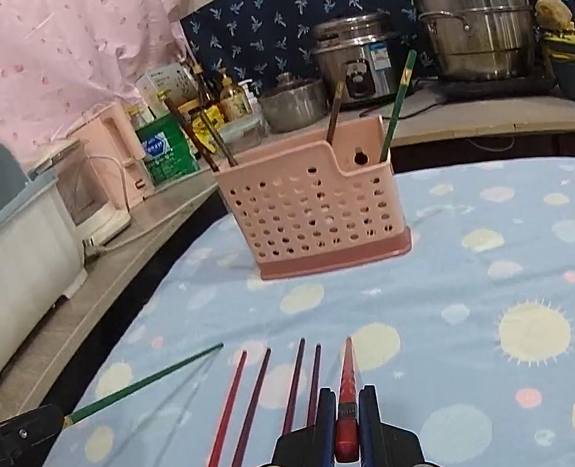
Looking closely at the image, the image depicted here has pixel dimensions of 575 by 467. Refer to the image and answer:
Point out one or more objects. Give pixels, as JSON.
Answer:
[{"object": "red chopstick", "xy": [347, 385]}]

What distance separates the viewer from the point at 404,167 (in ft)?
2.404

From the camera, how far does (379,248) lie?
0.411 metres

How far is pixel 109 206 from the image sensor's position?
29.56 inches

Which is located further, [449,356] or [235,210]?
[235,210]

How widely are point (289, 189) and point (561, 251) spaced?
0.283 metres

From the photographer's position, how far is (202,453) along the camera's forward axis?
27.4 cm

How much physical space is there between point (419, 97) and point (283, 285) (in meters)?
0.743

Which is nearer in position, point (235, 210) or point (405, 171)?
point (235, 210)

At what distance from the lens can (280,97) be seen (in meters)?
0.974

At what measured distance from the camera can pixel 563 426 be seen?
0.172 m

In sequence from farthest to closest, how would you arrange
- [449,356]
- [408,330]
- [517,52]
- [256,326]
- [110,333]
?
[517,52] → [110,333] → [256,326] → [408,330] → [449,356]

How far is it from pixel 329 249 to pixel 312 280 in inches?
1.56

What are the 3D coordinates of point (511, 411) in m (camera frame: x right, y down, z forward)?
(0.146, 0.113, 0.200)

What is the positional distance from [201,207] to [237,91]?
0.599 meters

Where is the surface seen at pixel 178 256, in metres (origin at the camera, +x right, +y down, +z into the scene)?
(-0.197, 0.035, 0.677)

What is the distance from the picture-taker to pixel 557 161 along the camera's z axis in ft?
1.549

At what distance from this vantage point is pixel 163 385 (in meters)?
0.370
